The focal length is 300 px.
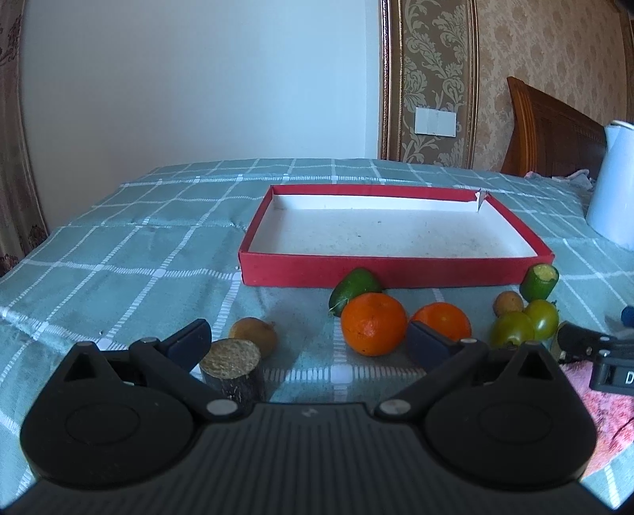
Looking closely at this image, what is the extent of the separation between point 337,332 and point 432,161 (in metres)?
0.909

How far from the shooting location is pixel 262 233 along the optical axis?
0.327 metres

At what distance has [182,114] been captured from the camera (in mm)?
784

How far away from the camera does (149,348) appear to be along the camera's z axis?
3.35 inches

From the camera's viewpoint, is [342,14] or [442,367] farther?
[342,14]

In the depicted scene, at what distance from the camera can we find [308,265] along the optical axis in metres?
0.235

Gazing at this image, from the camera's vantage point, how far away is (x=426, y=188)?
39.1 cm

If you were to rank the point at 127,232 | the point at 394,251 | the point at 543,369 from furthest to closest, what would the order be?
1. the point at 127,232
2. the point at 394,251
3. the point at 543,369

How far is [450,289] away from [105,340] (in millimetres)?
298

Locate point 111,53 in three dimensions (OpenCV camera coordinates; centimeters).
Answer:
(-62.7, -62.7, 61.9)

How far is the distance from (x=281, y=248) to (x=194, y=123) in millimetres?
711

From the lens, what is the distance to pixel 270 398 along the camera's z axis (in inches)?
6.23

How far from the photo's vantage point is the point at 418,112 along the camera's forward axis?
0.834 metres

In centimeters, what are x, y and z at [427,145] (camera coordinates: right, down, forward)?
(39.8, -35.5, 89.5)

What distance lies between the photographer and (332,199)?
400mm

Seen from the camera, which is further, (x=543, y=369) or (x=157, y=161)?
(x=157, y=161)

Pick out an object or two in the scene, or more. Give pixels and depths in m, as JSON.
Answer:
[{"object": "shallow red box", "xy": [396, 271], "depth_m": 0.236}, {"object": "green fruit", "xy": [356, 286], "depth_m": 0.212}, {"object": "small brown fruit", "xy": [508, 303], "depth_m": 0.197}]

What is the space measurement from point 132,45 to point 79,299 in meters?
0.862
